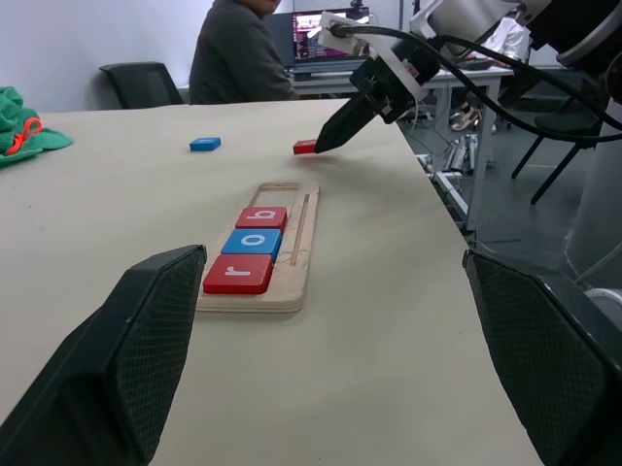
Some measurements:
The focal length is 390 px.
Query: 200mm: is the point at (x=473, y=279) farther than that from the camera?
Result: no
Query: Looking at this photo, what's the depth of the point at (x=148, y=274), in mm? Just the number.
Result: 74
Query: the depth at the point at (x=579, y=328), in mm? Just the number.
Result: 61
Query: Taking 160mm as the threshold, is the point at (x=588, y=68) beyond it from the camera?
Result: yes
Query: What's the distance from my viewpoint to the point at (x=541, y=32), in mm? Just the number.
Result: 290
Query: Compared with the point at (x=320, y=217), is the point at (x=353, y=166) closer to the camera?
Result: no
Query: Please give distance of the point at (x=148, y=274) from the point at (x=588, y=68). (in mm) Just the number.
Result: 355
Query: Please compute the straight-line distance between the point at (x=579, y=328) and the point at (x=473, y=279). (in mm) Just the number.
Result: 36
